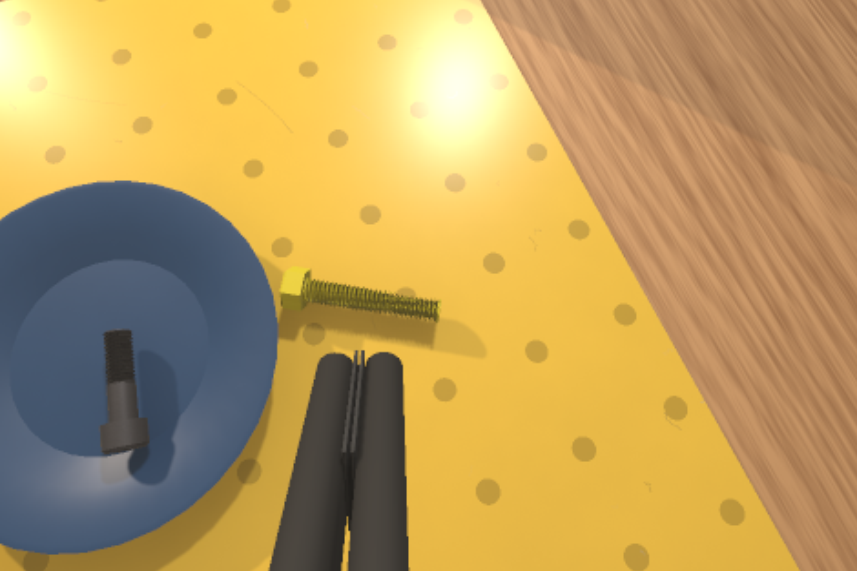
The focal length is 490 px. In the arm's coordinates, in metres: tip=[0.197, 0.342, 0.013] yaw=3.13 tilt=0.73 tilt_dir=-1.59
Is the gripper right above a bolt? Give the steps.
Bolt: at (340, 296)
Spot straight below the gripper: (375, 401)
Error right in the picture ~ -0.017 m
Error up in the picture ~ 0.049 m
Picture right, in the arm's axes = (cos(yaw), sin(yaw)) = (cos(3.13), sin(3.13)) = (-1.000, 0.012)
Picture up, in the arm's axes = (-sin(yaw), cos(yaw)) = (-0.012, -1.000)
Move = error right * picture right + error up * picture up = -0.017 * (-1.000, 0.012) + 0.049 * (-0.012, -1.000) = (0.016, -0.049) m
Target = tip + move = (0.197, 0.342) + (0.016, -0.049) = (0.213, 0.293) m
Length of the move = sqrt(0.016**2 + (-0.049)**2) = 0.052 m
Lined up (within 0.02 m)? 0.052 >= 0.02, so no
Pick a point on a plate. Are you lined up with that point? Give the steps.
Plate: at (50, 365)
Spot straight below the gripper: (375, 401)
Error right in the picture ~ -0.154 m
Error up in the picture ~ 0.018 m
Picture right, in the arm's axes = (cos(yaw), sin(yaw)) = (cos(3.13), sin(3.13)) = (-1.000, 0.012)
Picture up, in the arm's axes = (-sin(yaw), cos(yaw)) = (-0.012, -1.000)
Move = error right * picture right + error up * picture up = -0.154 * (-1.000, 0.012) + 0.018 * (-0.012, -1.000) = (0.154, -0.020) m
Target = tip + move = (0.197, 0.342) + (0.154, -0.020) = (0.351, 0.322) m
Length of the move = sqrt(0.154**2 + (-0.020)**2) = 0.155 m
Lined up (within 0.02 m)? 0.155 >= 0.02, so no
